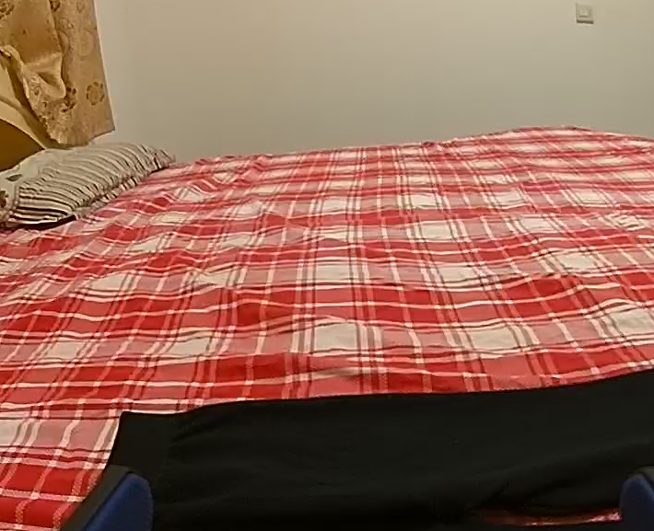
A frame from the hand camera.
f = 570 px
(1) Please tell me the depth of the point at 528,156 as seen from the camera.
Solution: Around 135.7 cm
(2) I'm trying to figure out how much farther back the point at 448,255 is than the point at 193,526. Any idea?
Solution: Around 44.7 cm
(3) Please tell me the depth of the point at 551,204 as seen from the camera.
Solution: Around 96.4 cm
